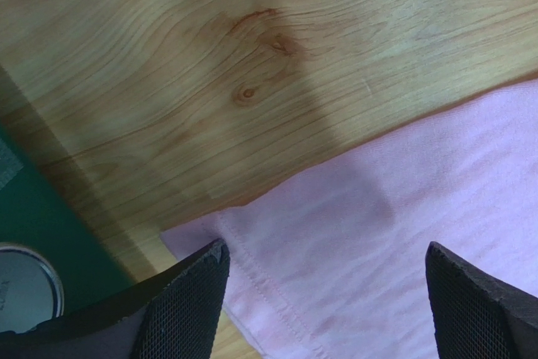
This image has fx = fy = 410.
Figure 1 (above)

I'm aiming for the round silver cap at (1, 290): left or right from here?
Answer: left
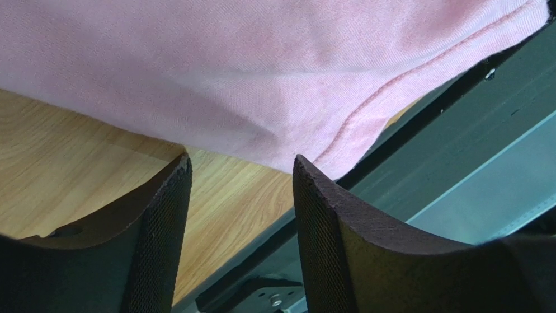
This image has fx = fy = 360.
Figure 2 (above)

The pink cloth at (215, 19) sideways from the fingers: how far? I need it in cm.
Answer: left 0.7cm
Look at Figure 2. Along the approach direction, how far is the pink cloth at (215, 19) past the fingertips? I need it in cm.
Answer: 1.2cm
